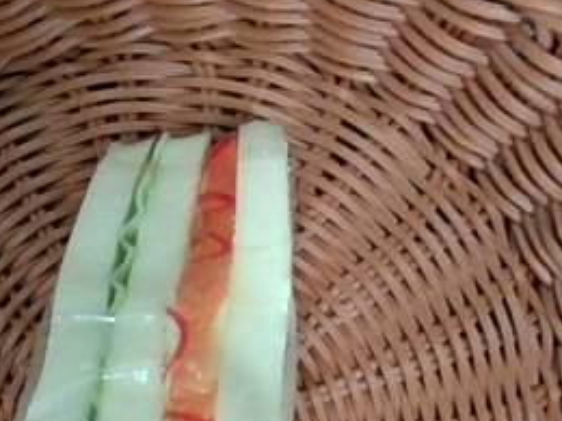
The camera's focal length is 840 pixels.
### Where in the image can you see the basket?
[513, 212]

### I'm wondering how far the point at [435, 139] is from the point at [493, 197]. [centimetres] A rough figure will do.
Roughly 2 cm

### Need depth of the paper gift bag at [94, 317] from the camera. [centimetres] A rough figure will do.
This image doesn't seem to have a paper gift bag in it.

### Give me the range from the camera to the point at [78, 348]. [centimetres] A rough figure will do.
Roughly 16 cm

